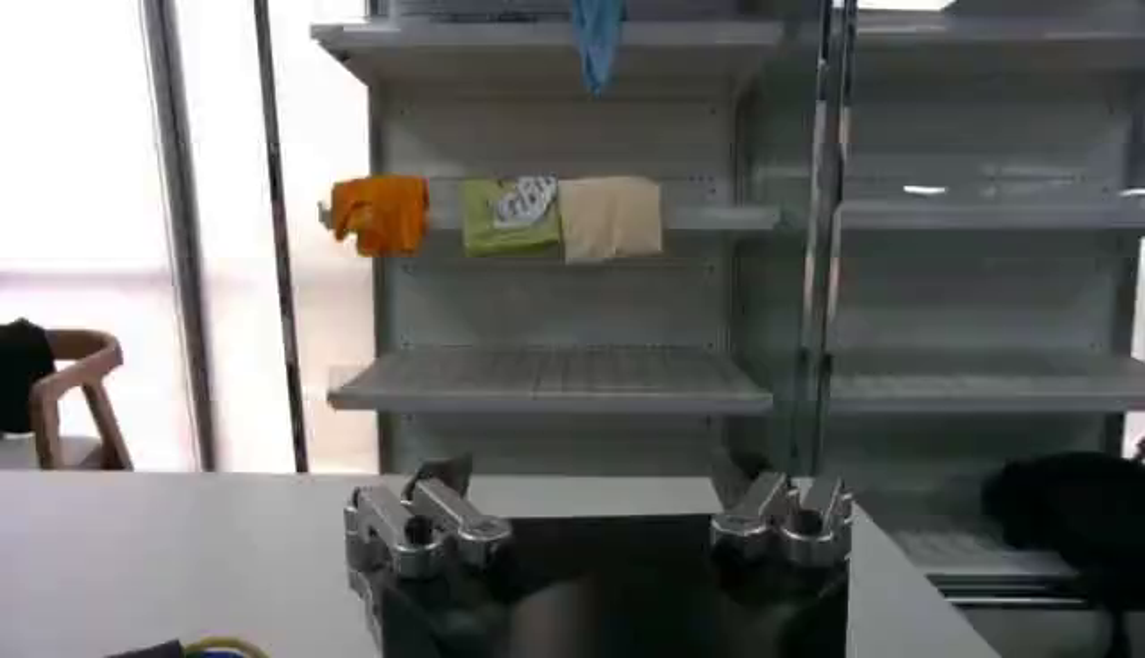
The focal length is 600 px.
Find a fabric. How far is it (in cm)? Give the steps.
Position in the image: (610, 206)
Edge pixels: (562, 222), (658, 215)
Apparent size = sqrt((658 - 562)^2 + (222 - 215)^2) = 96 px
Physical size: about 18.3 cm
Distance from the camera = focal length * physical size / apparent size = 600 * 18.3 / 96 = 114.4 cm
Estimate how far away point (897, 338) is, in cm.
151.6
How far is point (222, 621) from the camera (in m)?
0.42
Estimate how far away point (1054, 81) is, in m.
1.38
